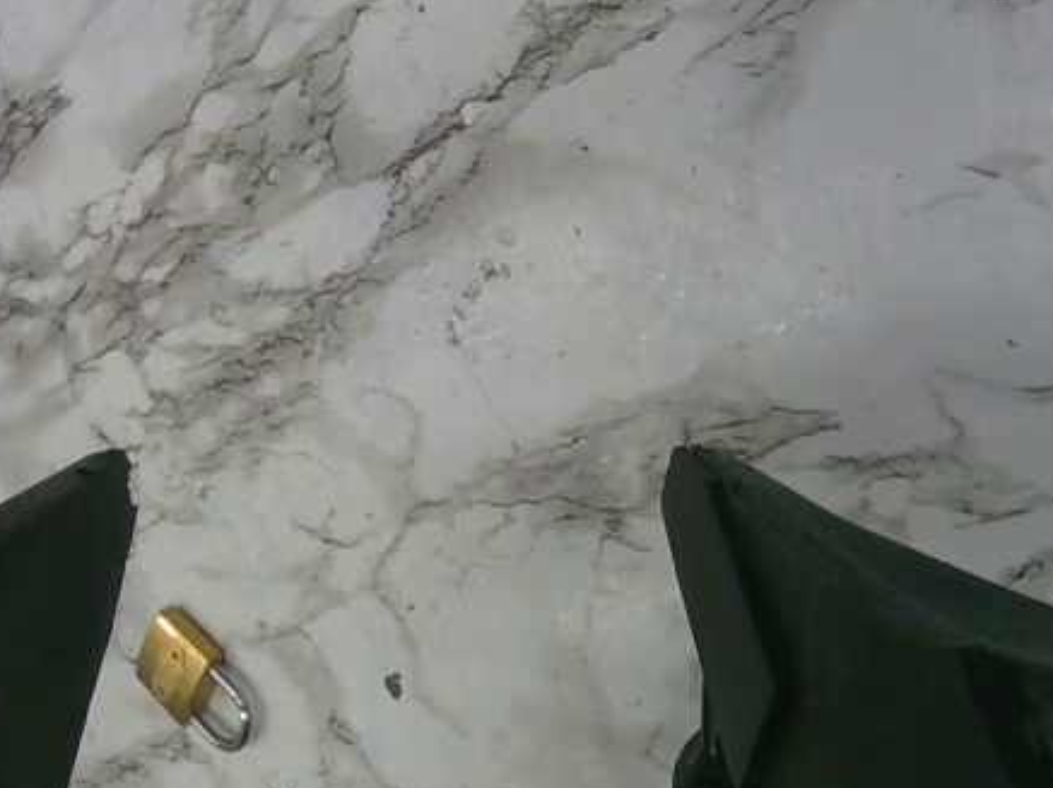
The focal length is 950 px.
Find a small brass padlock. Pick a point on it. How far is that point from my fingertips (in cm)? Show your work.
Where the fingertips would meet: pixel (404, 470), depth ≈ 14.9 cm
Small brass padlock: pixel (179, 666), depth ≈ 36.0 cm
Forward = object depth - fingertip depth = 36.0 - 14.9 = 21.1 cm
Right of the fingertips ≈ -9.4 cm
Down from the fingertips ≈ 10.3 cm
Straight-line distance = √(forward² + right² + down²) = √(21.1² + (-9.4)² + 10.3²) = 25.3 cm
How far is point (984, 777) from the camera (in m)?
0.066
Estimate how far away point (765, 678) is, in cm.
11.3
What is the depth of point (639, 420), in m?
0.256
